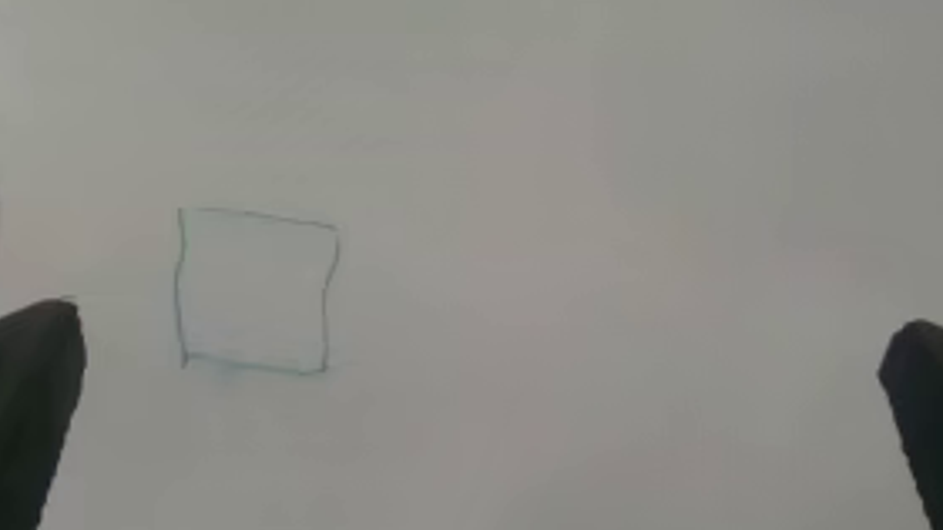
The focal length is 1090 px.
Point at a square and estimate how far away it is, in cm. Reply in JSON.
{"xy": [260, 259], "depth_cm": 34.3}
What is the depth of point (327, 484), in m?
0.349
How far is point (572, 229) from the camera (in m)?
0.349
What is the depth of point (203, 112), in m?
0.339
